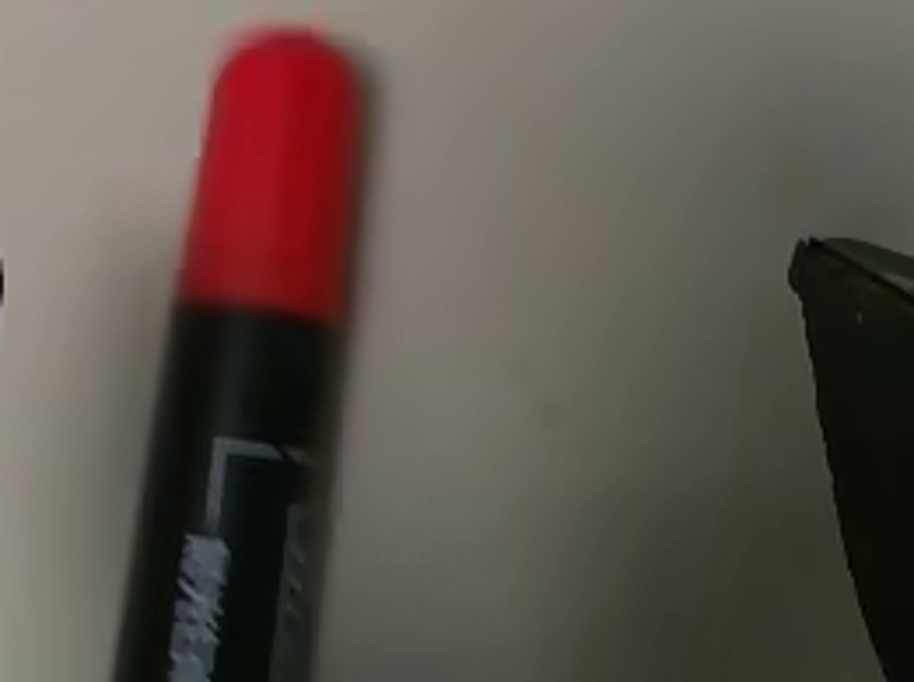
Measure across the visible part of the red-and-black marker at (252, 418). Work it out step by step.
True span ≈ 1.8 cm
Edge pixels: (158, 407), (325, 428)
Apparent span = √((325 - 158)² + (428 - 407)²) = 168 px
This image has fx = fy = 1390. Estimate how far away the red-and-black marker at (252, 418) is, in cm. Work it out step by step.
Depth = focal length · true span / apparent span = 1390 · 1.8 / 168 = 14.9 cm
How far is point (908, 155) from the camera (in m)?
0.15
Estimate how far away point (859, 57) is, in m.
0.16
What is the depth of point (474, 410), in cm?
15.4
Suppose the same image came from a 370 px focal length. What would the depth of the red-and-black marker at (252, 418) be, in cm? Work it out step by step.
Depth = focal length · true span / apparent span = 370 · 1.8 / 168 = 4.0 cm
